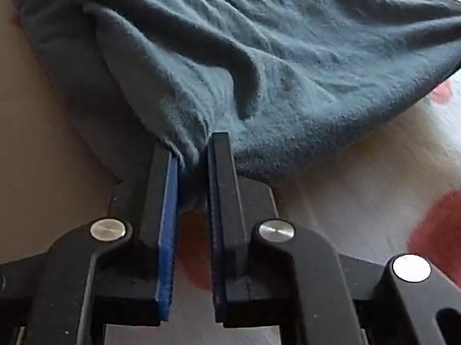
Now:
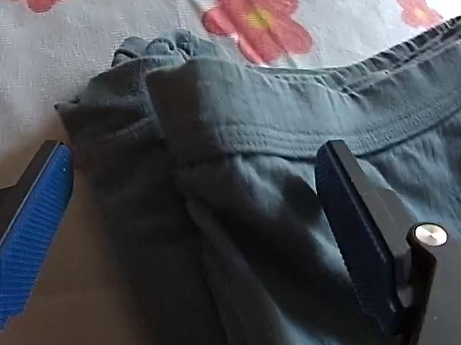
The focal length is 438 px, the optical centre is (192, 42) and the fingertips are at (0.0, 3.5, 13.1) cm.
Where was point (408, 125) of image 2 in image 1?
out of view
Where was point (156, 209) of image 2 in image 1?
[63, 18]
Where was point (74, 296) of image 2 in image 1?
[12, 103]
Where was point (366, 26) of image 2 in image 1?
out of view
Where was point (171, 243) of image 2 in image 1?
[75, 38]
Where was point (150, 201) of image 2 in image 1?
[59, 14]
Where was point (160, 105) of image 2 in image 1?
out of view
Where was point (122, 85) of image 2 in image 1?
out of view
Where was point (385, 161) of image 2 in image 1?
[235, 0]
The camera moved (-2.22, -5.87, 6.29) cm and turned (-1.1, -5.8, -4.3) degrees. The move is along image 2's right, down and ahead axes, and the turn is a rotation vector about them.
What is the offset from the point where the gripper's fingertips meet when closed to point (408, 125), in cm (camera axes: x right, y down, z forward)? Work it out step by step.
Match in image 1: out of view, so can't triangulate
Estimated depth ≈ 15.1 cm
Right of the camera ≈ 8.3 cm
Down from the camera ≈ 3.2 cm
From the fingertips = (right, down, depth) - fingertips = (8.3, 3.2, 15.1) - (0.0, 3.5, 13.1) = (8.3, -0.3, 2.0) cm
Between the fingers? no
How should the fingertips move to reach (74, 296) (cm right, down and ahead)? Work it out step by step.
Match in image 1: (12, 103)
Lens distortion: too large to triangulate
Estimated depth ≈ 11.1 cm
Right of the camera ≈ -3.5 cm
Down from the camera ≈ 7.6 cm
From the fingertips = (right, down, depth) - fingertips = (-3.5, 7.6, 11.1) - (0.0, 3.5, 13.1) = (-3.5, 4.1, -2.0) cm
Between the fingers? no
